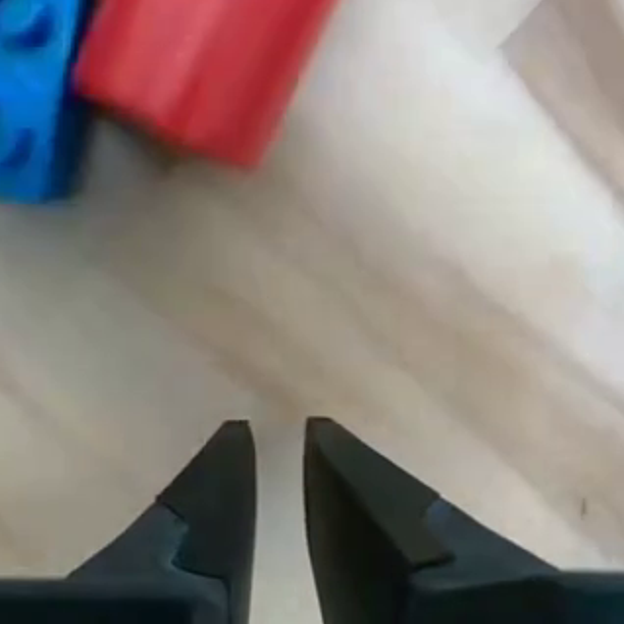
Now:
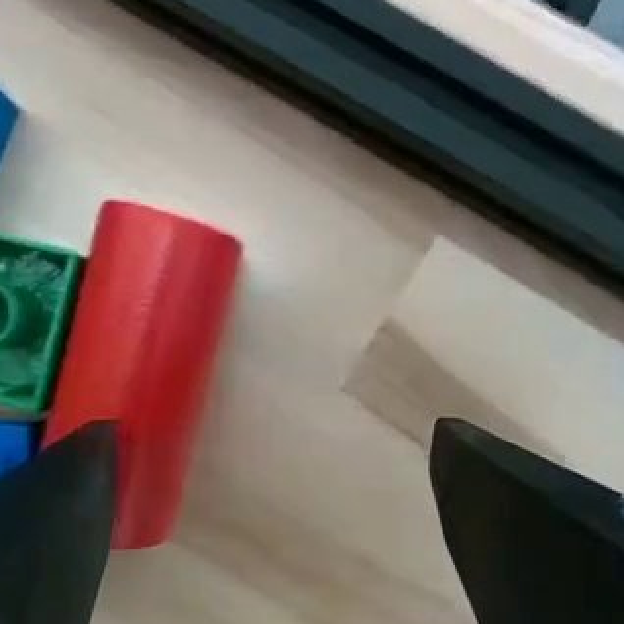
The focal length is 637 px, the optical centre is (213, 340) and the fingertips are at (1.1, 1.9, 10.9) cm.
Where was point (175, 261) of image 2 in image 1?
out of view
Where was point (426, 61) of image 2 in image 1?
out of view
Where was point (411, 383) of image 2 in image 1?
[588, 58]
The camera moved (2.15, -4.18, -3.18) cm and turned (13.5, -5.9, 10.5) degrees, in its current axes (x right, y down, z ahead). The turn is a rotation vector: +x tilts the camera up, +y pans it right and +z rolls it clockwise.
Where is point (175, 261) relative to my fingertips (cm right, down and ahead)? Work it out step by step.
In image 1: out of view, so can't triangulate
Depth ≈ 11.4 cm
Right of the camera = (x − centre x) × depth ÷ focal length = (175 − 213) × 11.4 ÷ 637 = -0.7 cm
Down from the camera = (y − centre y) × depth ÷ focal length = (261 − 340) × 11.4 ÷ 637 = -1.4 cm
From the fingertips = (right, down, depth) − fingertips = (-0.7, -1.4, 11.4) − (1.1, 1.9, 10.9) = (-1.8, -3.3, 0.5) cm
Would the fingertips close on that exact spot? no
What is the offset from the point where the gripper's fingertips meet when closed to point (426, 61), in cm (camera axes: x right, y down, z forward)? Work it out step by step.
In image 1: out of view, so can't triangulate
Depth ≈ 11.8 cm
Right of the camera = (x − centre x) × depth ÷ focal length = (426 − 213) × 11.8 ÷ 637 = 3.9 cm
Down from the camera = (y − centre y) × depth ÷ focal length = (61 − 340) × 11.8 ÷ 637 = -5.2 cm
From the fingertips = (right, down, depth) − fingertips = (3.9, -5.2, 11.8) − (1.1, 1.9, 10.9) = (2.8, -7.1, 0.9) cm
Would the fingertips close on that exact spot? no
